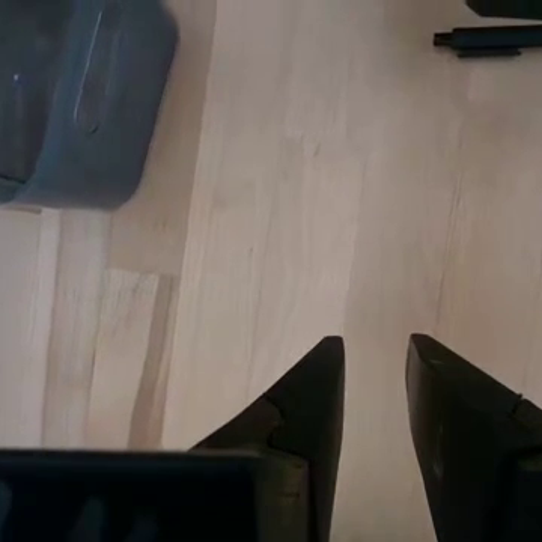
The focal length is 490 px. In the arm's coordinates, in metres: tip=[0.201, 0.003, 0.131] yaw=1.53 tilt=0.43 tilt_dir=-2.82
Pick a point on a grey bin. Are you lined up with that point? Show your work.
Grey bin: at (5, 89)
Where the gripper would land: (395, 327)
Offset right in the image: about -0.228 m
Offset up in the image: about 0.141 m
Image right, in the arm's axes = (cos(yaw), sin(yaw)) = (cos(1.53), sin(1.53)) = (0.041, 0.999)
Image up, in the arm's axes = (-sin(yaw), cos(yaw)) = (-0.999, 0.041)
Move = offset right * image right + offset up * image up = -0.228 * (0.041, 0.999) + 0.141 * (-0.999, 0.041) = (-0.150, -0.222) m
New position = tip + move = (0.201, 0.003) + (-0.150, -0.222) = (0.051, -0.219) m
Length of the move = sqrt((-0.150)^2 + (-0.222)^2) = 0.268 m
Lined up (within 0.02 m)? 0.268 >= 0.02, so no
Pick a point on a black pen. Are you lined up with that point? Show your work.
Black pen: at (473, 42)
Where the gripper would land: (395, 327)
Offset right in the image: about 0.040 m
Offset up in the image: about 0.139 m
Image right, in the arm's axes = (cos(yaw), sin(yaw)) = (cos(1.53), sin(1.53)) = (0.041, 0.999)
Image up, in the arm's axes = (-sin(yaw), cos(yaw)) = (-0.999, 0.041)
Move = offset right * image right + offset up * image up = 0.040 * (0.041, 0.999) + 0.139 * (-0.999, 0.041) = (-0.137, 0.046) m
New position = tip + move = (0.201, 0.003) + (-0.137, 0.046) = (0.064, 0.049) m
Length of the move = sqrt((-0.137)^2 + 0.046^2) = 0.145 m
Lined up (within 0.02 m)? 0.145 >= 0.02, so no
